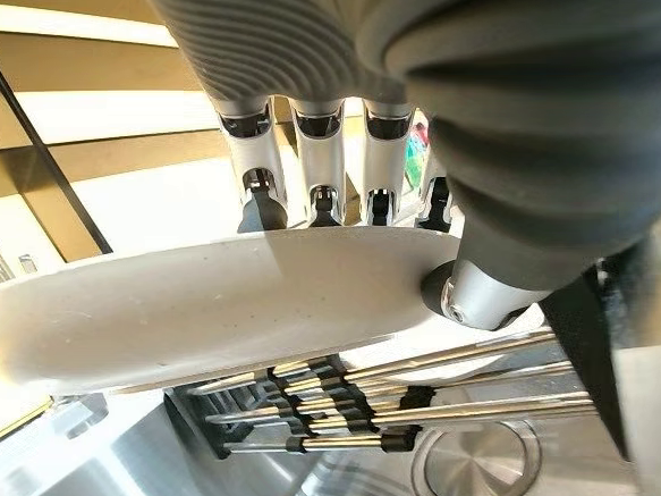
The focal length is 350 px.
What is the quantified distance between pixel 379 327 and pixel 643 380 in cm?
6.4

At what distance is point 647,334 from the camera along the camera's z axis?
0.067m

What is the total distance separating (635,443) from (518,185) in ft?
0.207

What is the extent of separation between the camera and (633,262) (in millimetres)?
76

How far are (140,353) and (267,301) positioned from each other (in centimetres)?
3.6

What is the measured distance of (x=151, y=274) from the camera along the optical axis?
0.089 meters

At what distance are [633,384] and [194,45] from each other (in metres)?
0.113

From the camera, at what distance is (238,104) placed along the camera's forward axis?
102 millimetres

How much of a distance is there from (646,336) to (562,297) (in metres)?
0.030

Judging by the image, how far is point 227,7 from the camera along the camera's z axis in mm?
65

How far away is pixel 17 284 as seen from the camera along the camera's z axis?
0.093 meters

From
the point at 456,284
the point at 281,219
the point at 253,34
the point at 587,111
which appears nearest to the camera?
the point at 587,111

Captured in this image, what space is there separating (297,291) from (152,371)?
0.046m

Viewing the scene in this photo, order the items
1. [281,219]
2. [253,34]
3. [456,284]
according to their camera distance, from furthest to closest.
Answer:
[281,219] > [456,284] > [253,34]

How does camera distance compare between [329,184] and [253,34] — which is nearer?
[253,34]

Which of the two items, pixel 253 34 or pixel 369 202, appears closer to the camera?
pixel 253 34

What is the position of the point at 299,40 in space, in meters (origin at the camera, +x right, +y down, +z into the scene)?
(-0.006, -0.038, 0.069)

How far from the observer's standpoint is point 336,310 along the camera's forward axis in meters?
0.103

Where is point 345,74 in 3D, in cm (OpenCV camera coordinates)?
(0.3, -3.7, 7.9)

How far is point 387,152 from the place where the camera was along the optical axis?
0.157 metres

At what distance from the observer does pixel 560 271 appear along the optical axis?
0.070 m

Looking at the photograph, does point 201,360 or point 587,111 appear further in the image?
point 201,360

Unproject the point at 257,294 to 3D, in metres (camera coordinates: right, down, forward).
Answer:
(-0.020, 0.012, 0.094)
